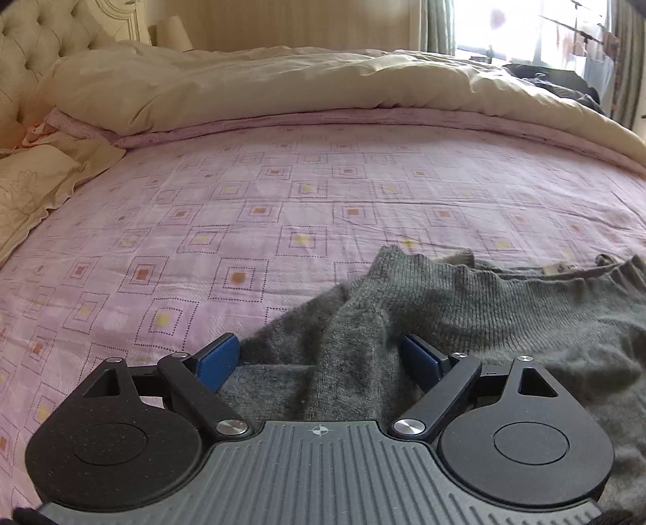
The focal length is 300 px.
Find a pink patterned bedsheet and give the pixel. If it isn't there, say "none". <242, 194>
Between point <324, 315> and the cream duvet at <263, 84>, what's closest to the camera? If it isn't there, say "none". point <324, 315>
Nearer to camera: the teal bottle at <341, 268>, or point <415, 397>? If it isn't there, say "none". none
In terms of distance to the camera, which is greater: point <513, 250> or point <214, 192>? point <214, 192>
